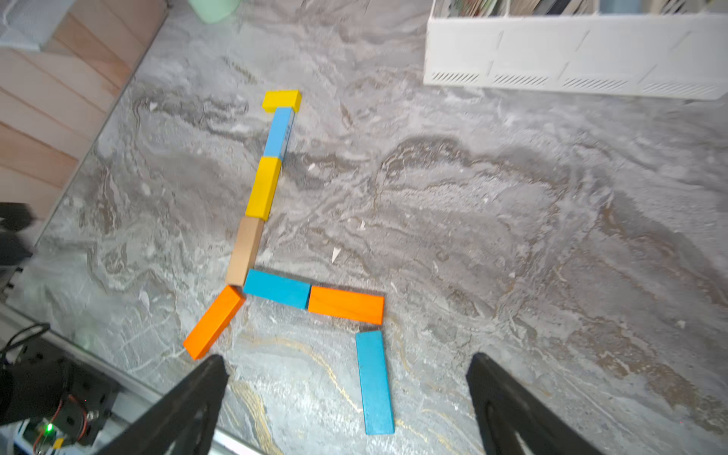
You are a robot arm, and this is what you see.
What is the lateral distance, with direction, from the gripper tips to the orange back block seen at (346,304)? Answer in centimeters. Answer: The side-to-side move that centers the gripper on the orange back block seen at (346,304) is 0.6cm left.
Would the hand remain short of the orange back block seen at (346,304) following a 9cm forward move along its axis? Answer: yep
How far forward until the jaws are level with the orange leg seen at (213,322)? Answer in centimeters. Answer: Along the tool axis, the orange leg seen at (213,322) sits beyond the tool tip by 18.1cm.
gripper to the teal back block seen at (277,288): go left or go right? Answer: With the gripper as reference, the teal back block seen at (277,288) sits to the left.
Would a 20cm advance of the TCP along its approach vector fall short of the teal leg seen at (374,382)? Answer: nope
how far in front of the tool tip is the giraffe seen at (245,252), along the approach
Answer in centimeters. Answer: The approach-axis offset between the TCP and the giraffe seen at (245,252) is 23.5cm.
In the wrist view, how should the gripper be shifted to sit in line with the teal leg seen at (374,382)? Answer in centimeters. Answer: The alignment correction needed for the teal leg seen at (374,382) in the tool frame is 2.6cm right and 17.4cm down.
